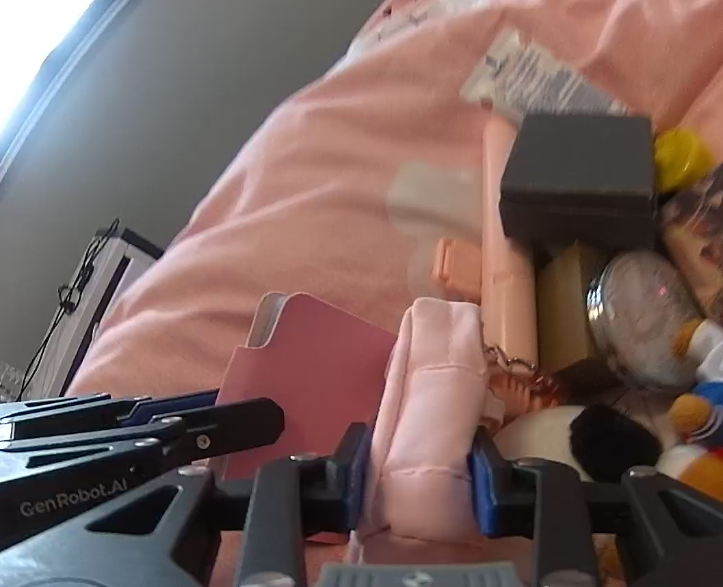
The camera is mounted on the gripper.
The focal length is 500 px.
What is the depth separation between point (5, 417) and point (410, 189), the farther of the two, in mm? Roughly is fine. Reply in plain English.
128 mm more distance.
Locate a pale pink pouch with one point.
(429, 403)
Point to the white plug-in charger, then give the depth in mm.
This image doesn't seem to have a white plug-in charger in it.
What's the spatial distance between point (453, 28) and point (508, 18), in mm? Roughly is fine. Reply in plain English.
approx 40 mm
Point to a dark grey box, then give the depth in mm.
(578, 170), 216 mm
